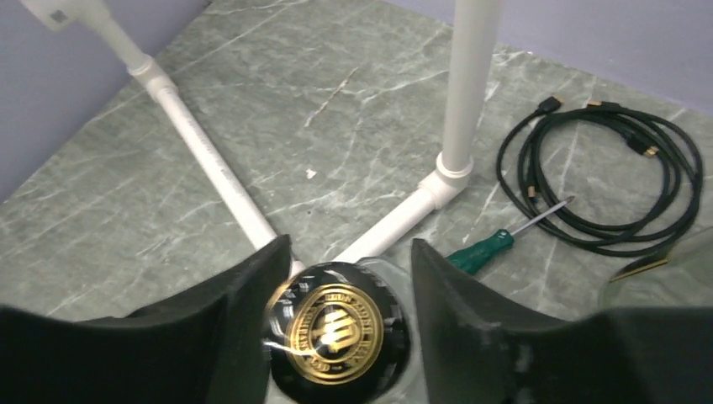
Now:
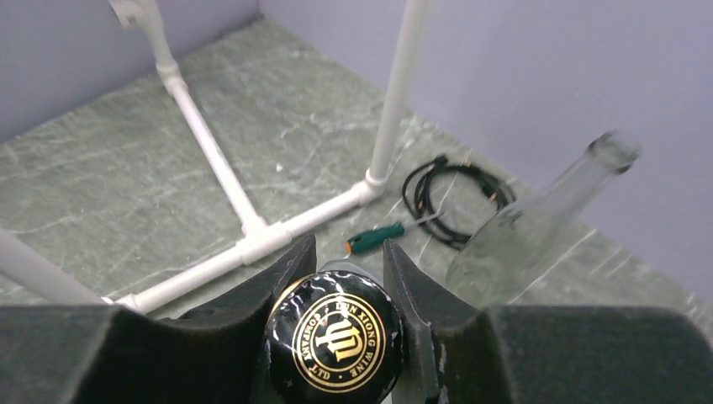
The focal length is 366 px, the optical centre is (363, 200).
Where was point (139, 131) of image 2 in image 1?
[131, 162]
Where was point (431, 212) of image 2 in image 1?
[551, 199]
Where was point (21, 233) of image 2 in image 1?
hidden
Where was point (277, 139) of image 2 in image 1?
[300, 130]
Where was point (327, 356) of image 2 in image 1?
moved
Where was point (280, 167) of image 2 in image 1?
[312, 173]
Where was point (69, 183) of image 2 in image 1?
[65, 250]
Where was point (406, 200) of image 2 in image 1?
[505, 186]
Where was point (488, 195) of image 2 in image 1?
[641, 150]
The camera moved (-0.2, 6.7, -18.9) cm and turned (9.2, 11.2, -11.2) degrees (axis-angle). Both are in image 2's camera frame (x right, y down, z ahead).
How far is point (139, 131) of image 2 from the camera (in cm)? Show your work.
Same point in image 1: (131, 162)
Lens distortion: small
With the camera's turn undone = (131, 162) rotated by (-9.2, -11.2, 11.2) degrees = (29, 161)
Shift in x = 29 - 139 = -110 px
Pixels from centre = 29 - 363 = -334 px
Depth = (focal length * move right - pixels from centre * move ahead) / shift = (366 * (-0.2) - (-334) * (-18.9)) / (-110) = (-73.2 - 6312.6) / (-110) = -6385.8 / (-110) = 58.1 cm
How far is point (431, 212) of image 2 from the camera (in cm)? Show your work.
Same point in image 1: (551, 199)
Lens distortion: small
With the camera's turn undone = (551, 199) rotated by (-9.2, -11.2, 11.2) degrees = (462, 284)
Shift in y = 284 - 212 = 72 px
Pixels from centre = 284 - 200 = 84 px
Depth = (focal length * move down - pixels from centre * move ahead) / shift = (366 * 6.7 - 84 * (-18.9)) / 72 = (2452.2 - (-1587.6)) / 72 = 4039.8 / 72 = 56.1 cm
